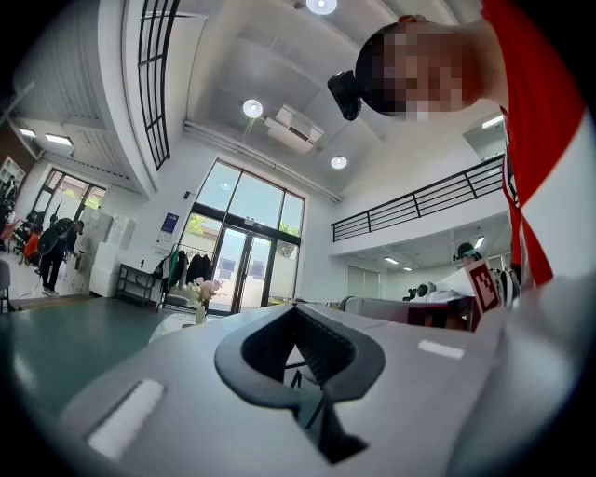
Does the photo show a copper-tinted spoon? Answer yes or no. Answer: no
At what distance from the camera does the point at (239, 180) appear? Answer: 434 cm
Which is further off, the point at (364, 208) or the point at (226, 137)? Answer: the point at (364, 208)
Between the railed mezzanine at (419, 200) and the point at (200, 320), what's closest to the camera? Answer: the point at (200, 320)
